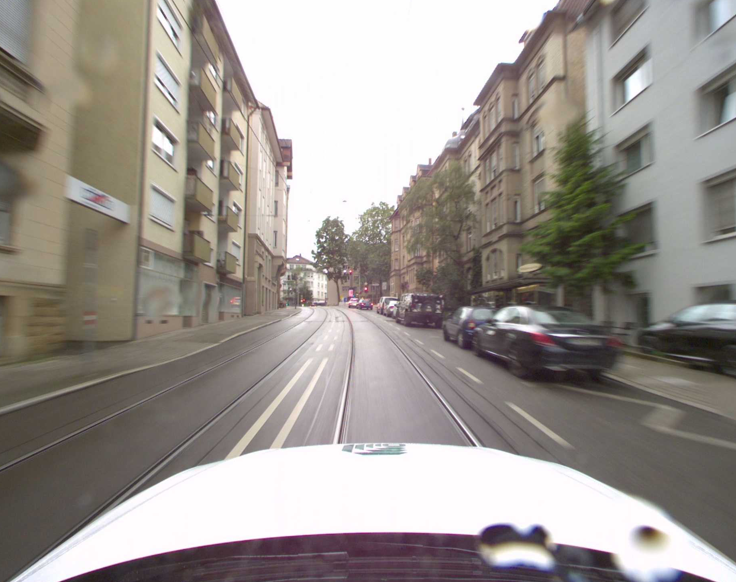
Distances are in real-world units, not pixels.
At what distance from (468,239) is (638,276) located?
70.8ft

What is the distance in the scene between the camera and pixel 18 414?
5.56 m

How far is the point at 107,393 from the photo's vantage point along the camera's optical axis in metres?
6.50

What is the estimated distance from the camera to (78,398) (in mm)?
6317

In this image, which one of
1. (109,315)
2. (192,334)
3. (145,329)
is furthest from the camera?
(192,334)

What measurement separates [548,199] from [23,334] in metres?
18.1

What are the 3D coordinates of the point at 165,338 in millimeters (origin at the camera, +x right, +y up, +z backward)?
(-7658, -1785, -14657)

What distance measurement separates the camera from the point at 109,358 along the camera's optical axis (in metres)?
10.5

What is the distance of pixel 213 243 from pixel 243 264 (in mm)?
6433

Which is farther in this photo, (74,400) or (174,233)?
(174,233)

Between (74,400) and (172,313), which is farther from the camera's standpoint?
(172,313)

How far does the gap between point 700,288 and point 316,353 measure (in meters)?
11.8

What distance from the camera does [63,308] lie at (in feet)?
33.9

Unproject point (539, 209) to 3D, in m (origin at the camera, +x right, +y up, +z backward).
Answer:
(10.08, 4.70, -23.06)

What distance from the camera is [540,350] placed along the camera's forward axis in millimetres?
7074

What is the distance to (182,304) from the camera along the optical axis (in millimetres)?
17881

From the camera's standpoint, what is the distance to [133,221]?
45.6 feet

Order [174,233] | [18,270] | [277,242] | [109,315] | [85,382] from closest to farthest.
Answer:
[85,382], [18,270], [109,315], [174,233], [277,242]

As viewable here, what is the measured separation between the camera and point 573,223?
48.0 feet

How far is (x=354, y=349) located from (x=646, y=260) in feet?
36.7

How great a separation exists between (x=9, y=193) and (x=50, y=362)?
4.02m

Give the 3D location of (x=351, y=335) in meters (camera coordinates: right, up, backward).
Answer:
(-0.66, -1.73, -15.02)
